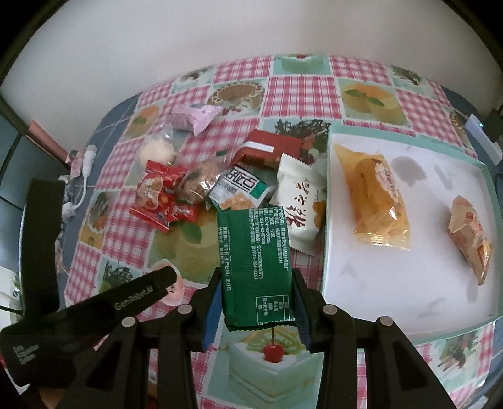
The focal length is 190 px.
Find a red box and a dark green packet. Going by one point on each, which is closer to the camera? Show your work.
Red box: at (270, 146), depth ≈ 19.5 cm
Dark green packet: at (255, 267), depth ≈ 10.1 cm
Depths: 10.1 < 19.5
Answer: dark green packet
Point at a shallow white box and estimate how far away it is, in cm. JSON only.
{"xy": [362, 283], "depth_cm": 15.3}
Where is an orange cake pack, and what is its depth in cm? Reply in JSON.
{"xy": [374, 192], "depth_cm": 13.8}
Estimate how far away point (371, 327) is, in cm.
6.5
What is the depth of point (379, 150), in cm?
19.1
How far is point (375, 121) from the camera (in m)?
0.211
